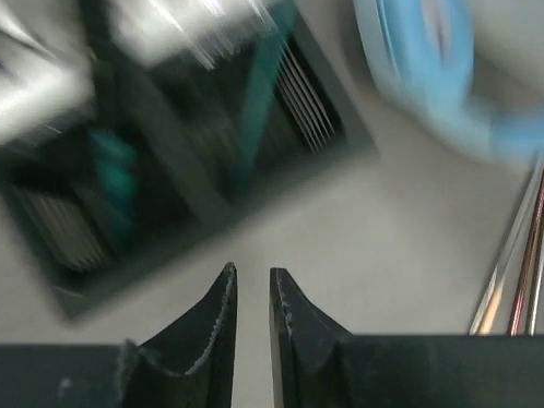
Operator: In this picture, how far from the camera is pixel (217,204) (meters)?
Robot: 0.228 meters
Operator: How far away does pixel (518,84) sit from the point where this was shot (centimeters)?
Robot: 38.8 centimeters
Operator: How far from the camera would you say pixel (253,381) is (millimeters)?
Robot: 349 millimeters
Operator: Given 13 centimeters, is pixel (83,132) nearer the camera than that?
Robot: no
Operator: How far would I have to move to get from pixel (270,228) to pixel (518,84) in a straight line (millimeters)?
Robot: 258 millimeters
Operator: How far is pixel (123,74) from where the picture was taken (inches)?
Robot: 8.8 inches
